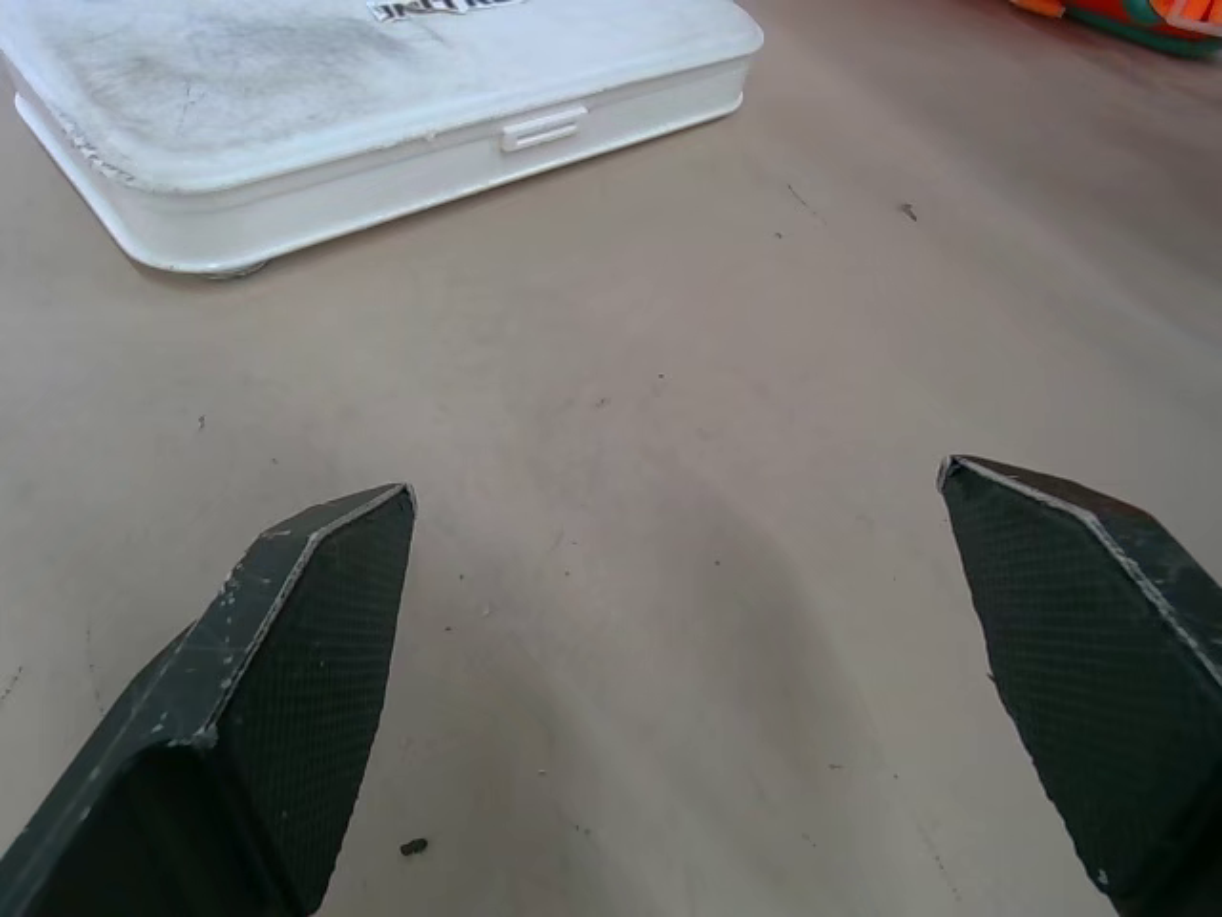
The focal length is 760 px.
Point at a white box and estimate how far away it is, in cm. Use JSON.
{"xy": [365, 107], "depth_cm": 16.1}
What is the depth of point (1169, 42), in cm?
38.8
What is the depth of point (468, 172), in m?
0.186
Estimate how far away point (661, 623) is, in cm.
13.3
